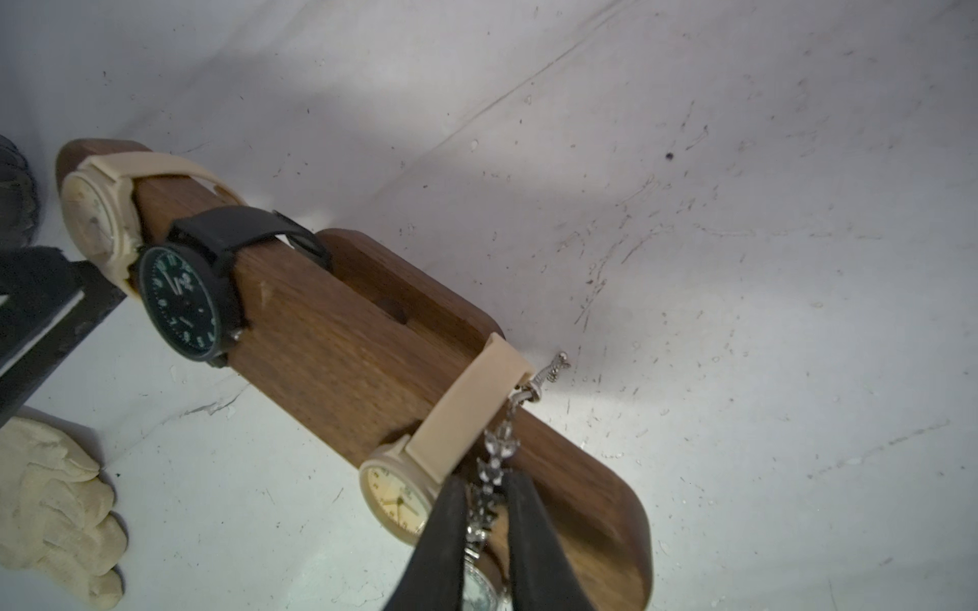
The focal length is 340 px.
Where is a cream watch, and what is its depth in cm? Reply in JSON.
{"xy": [405, 469], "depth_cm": 9.6}
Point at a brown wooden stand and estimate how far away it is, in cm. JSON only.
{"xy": [358, 342], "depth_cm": 10.7}
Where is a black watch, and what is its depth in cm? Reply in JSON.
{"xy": [188, 291], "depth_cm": 11.3}
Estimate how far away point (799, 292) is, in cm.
14.9
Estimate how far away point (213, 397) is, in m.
0.24
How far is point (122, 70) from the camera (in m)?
0.23
